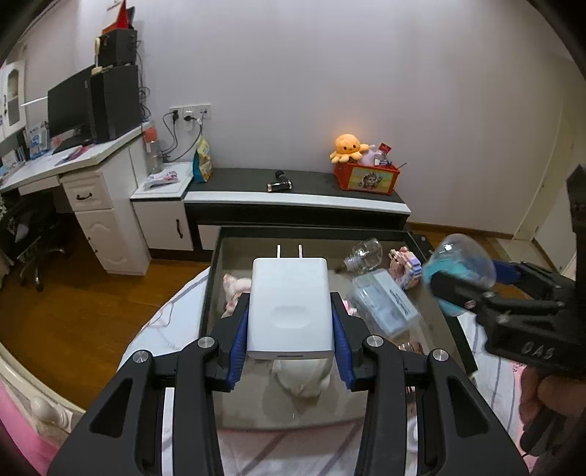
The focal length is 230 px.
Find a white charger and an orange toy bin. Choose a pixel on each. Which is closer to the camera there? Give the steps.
White charger: at (289, 309), depth ≈ 10.2 cm
Orange toy bin: at (379, 179), depth ≈ 115.2 cm
Depths: 10.2 < 115.2
Closer to the camera: white charger
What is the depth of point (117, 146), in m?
0.738
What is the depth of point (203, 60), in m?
0.837
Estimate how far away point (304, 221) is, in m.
1.123
